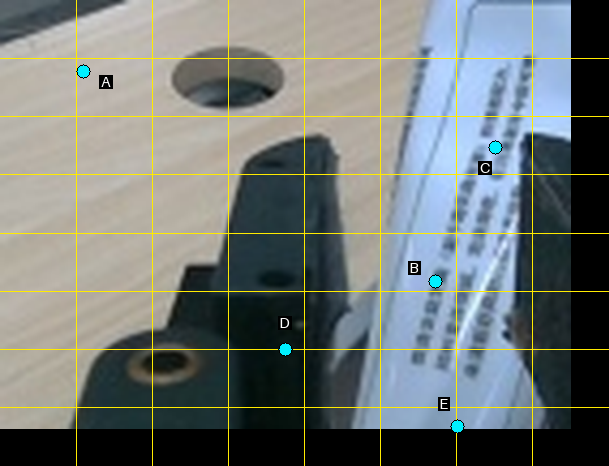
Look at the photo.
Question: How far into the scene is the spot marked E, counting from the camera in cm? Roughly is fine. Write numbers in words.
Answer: Fourteen centimetres

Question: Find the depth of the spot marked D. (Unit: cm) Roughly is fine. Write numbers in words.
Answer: Seven centimetres

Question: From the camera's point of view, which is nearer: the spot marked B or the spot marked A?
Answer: The spot marked B

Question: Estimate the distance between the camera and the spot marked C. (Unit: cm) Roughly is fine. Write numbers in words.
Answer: Fifteen centimetres

